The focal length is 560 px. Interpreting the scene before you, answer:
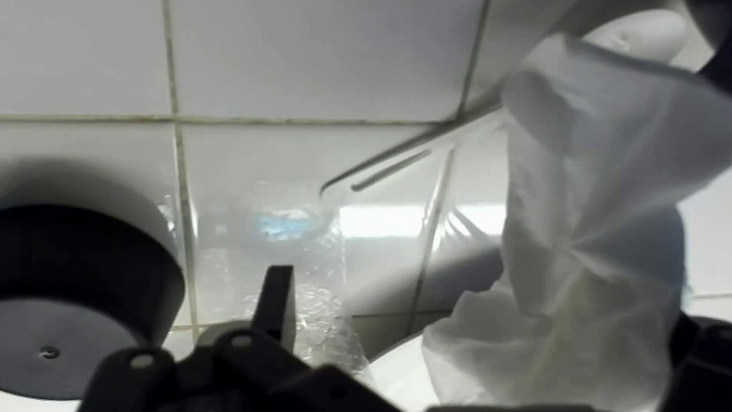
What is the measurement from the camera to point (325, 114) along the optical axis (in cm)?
21.6

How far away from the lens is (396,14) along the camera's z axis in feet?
0.65

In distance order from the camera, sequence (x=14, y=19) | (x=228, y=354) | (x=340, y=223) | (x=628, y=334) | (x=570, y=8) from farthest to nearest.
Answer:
(x=340, y=223) → (x=570, y=8) → (x=14, y=19) → (x=628, y=334) → (x=228, y=354)

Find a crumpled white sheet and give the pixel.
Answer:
(582, 241)

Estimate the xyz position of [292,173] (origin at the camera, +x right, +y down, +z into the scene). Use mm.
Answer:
(-30, -13, 228)

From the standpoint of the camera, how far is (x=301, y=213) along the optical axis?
24.1 centimetres

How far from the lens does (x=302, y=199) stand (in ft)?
0.78

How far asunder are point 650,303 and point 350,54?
12.7 cm

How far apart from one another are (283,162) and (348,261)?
0.203ft

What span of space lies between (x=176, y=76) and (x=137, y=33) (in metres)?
0.02

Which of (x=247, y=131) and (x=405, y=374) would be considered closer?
(x=247, y=131)

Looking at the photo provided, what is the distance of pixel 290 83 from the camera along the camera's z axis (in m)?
0.21

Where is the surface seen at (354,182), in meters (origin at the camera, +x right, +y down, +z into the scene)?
(-0.005, -0.010, 0.236)

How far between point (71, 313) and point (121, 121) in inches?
2.84

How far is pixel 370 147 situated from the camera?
0.23m

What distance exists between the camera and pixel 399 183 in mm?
241

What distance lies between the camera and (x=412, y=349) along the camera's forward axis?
275 mm

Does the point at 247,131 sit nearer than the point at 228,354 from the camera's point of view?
No
